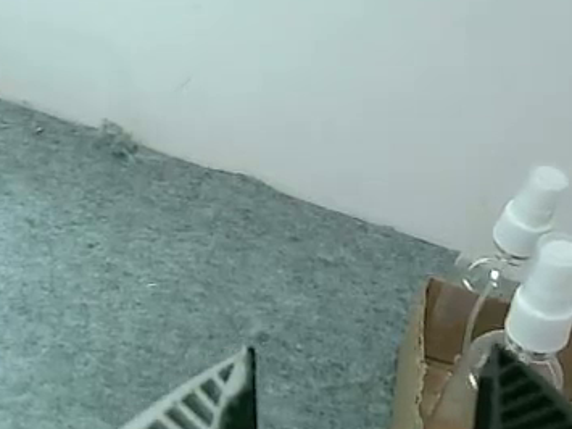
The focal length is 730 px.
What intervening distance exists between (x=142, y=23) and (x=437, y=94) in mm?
226

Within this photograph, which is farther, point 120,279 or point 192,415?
point 120,279

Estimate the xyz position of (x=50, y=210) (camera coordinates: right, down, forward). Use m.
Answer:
(-0.144, -0.002, 0.460)

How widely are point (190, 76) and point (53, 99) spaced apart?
12.8 cm

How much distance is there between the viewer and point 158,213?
0.484 metres

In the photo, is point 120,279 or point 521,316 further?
point 120,279

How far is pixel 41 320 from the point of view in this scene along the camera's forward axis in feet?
1.268

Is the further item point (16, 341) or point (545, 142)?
point (545, 142)

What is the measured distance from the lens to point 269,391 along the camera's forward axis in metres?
0.383

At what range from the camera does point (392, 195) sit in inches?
22.38

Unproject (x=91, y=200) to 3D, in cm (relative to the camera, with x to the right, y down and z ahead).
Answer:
(-12.5, -0.8, 47.8)

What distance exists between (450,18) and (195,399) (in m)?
0.428

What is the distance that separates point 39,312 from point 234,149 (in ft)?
0.785

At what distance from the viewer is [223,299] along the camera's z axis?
43.2 centimetres

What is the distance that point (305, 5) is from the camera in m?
0.516

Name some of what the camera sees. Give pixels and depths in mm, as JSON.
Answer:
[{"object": "white wall", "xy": [385, 4], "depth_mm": 498}]

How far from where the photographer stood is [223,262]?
1.507 ft

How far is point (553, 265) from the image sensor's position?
0.263 metres
